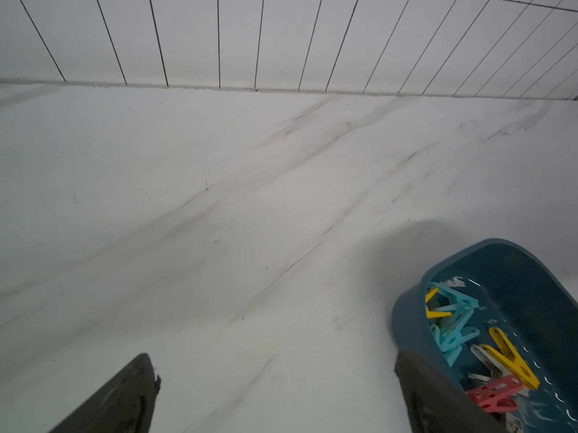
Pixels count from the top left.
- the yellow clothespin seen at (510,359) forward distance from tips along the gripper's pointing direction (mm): 101
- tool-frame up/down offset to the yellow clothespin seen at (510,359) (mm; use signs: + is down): 143
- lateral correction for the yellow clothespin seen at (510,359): right
